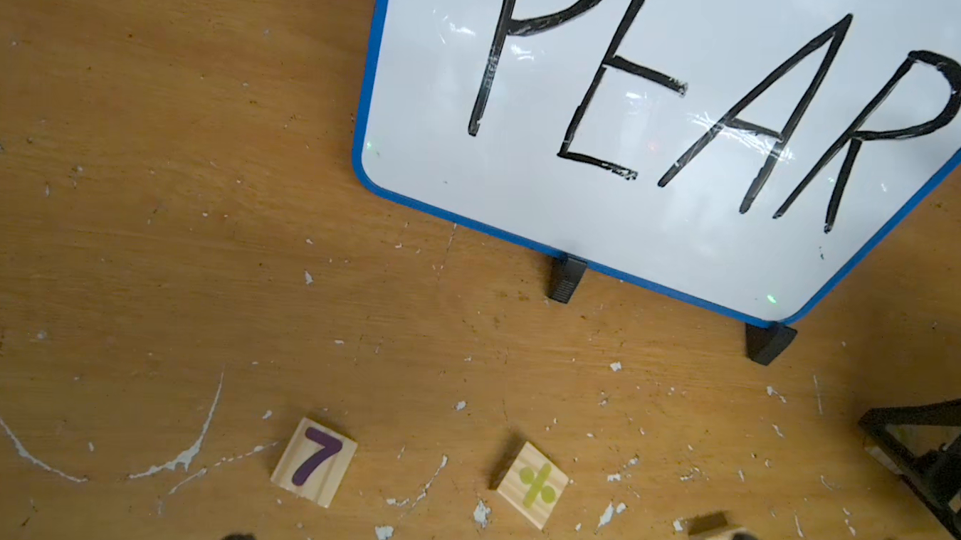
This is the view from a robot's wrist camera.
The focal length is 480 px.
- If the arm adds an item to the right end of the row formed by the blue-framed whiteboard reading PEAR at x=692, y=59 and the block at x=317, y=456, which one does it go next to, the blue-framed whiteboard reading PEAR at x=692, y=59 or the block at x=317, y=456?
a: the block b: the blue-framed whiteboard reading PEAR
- b
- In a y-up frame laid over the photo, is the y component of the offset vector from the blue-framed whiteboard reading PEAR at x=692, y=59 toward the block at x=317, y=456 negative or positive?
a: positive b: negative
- b
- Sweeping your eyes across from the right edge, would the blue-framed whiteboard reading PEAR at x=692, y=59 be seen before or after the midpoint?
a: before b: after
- a
